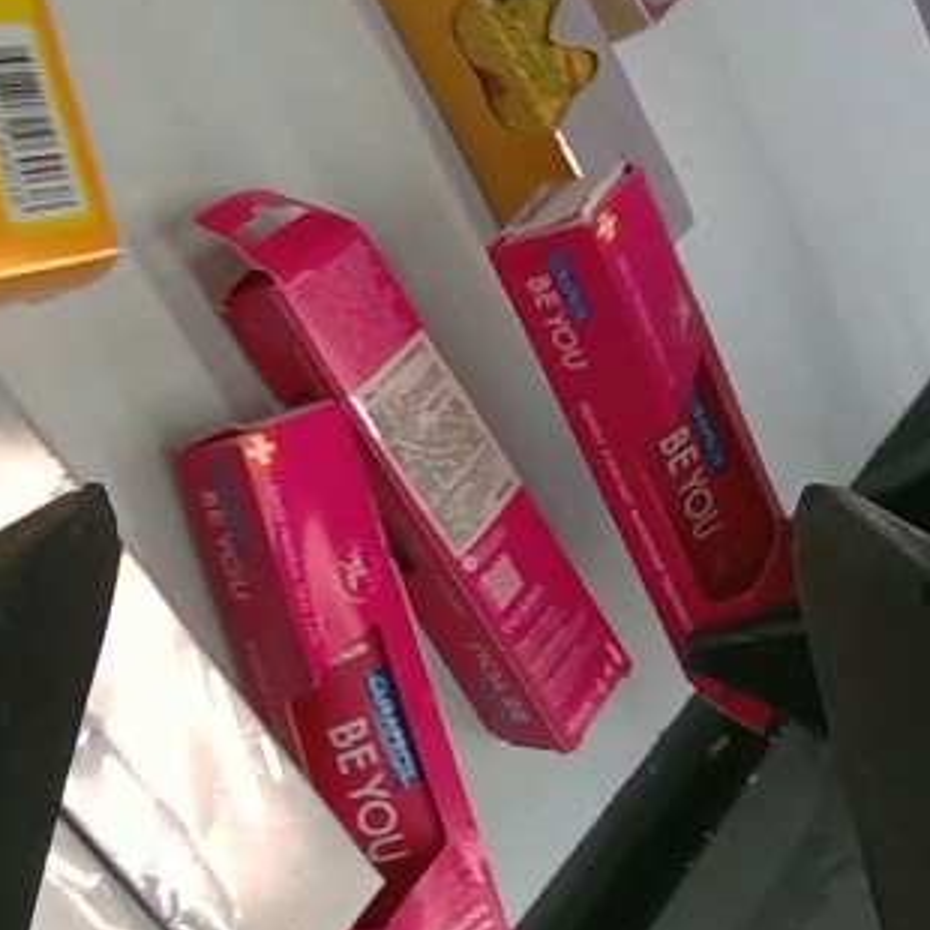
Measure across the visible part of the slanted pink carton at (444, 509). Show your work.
Real span ≈ 17.8 cm
Edges: (244, 197), (586, 729)
Apparent span = √((586 − 244)² + (729 − 197)²) = 632 px
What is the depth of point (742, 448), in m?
0.338
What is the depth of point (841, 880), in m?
0.459
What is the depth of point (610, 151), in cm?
38.0
